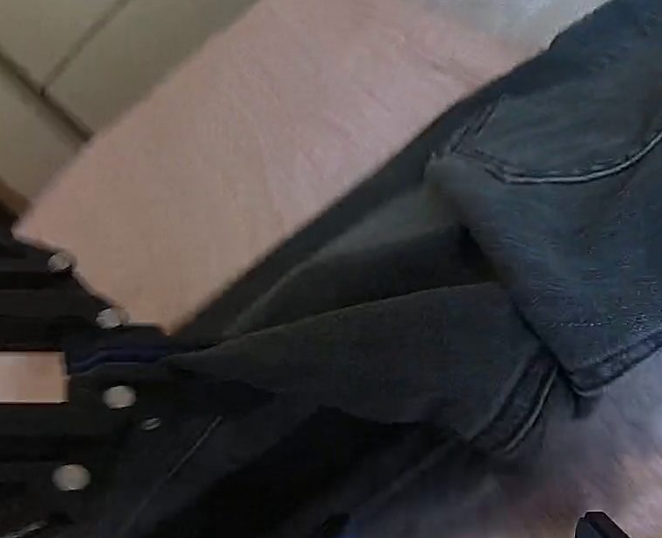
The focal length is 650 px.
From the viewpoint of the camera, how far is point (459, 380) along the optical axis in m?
0.16

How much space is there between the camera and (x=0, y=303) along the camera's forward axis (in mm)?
159

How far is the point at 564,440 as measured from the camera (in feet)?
0.60

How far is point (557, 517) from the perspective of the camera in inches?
6.71

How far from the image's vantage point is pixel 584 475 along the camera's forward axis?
0.566 feet

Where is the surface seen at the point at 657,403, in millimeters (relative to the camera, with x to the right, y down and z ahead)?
(95, 38, 170)

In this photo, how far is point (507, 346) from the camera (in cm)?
15.8

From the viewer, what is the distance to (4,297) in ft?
0.53

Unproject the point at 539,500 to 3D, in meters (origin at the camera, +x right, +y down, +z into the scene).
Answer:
(0.061, 0.069, 0.178)

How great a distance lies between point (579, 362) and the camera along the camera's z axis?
0.15 m

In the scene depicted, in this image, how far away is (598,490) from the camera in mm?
167

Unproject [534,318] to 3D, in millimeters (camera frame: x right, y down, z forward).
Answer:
(51, 12, 157)
